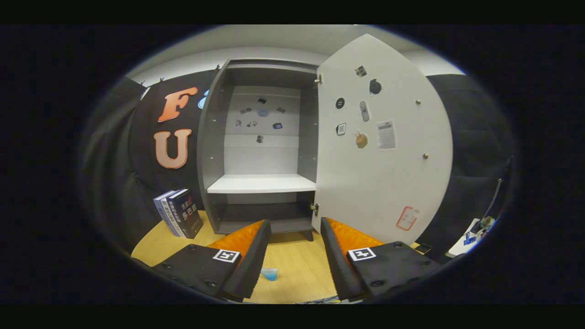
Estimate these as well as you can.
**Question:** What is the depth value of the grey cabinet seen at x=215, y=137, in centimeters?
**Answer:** It's roughly 25.8 cm from the lens.

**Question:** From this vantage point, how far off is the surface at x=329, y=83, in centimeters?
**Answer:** Around 23.7 cm.

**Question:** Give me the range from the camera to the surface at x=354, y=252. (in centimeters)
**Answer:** I'd estimate 7.1 cm.

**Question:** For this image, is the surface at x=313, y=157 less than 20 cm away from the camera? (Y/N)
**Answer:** N

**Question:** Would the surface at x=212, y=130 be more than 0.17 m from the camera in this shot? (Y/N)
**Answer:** Y

